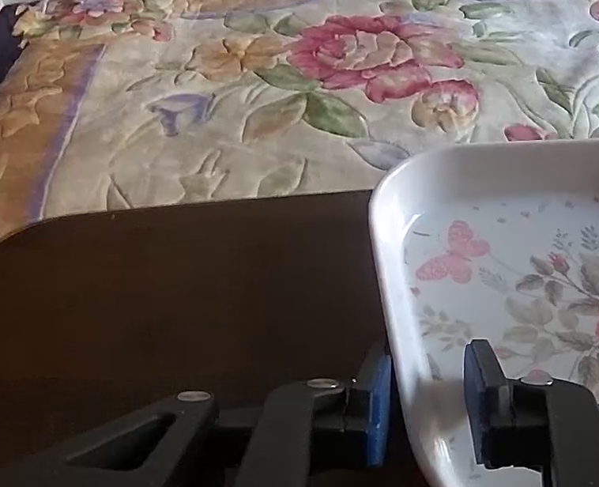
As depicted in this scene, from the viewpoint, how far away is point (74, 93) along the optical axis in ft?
2.61

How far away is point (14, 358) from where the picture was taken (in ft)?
0.63

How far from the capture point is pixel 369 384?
0.11 metres

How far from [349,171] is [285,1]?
52.0 centimetres

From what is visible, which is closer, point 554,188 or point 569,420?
point 569,420

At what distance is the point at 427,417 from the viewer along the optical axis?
14.9 cm

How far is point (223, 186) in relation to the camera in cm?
67.3

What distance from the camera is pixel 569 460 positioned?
71 millimetres

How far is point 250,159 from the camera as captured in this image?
70.7 centimetres

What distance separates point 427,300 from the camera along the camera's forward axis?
188 mm

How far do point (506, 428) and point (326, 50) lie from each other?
86.4cm

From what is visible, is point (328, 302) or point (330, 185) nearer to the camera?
point (328, 302)

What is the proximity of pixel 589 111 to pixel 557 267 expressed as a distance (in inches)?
26.74

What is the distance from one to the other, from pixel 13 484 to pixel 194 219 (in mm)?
168

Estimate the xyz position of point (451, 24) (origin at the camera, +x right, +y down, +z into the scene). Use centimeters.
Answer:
(25.7, -38.8, 96.3)

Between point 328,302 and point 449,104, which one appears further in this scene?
point 449,104

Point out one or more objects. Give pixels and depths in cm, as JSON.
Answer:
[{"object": "white floral plate", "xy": [589, 304], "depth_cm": 18.0}]

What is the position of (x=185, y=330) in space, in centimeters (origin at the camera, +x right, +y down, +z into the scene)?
(-3.9, 2.9, 19.6)
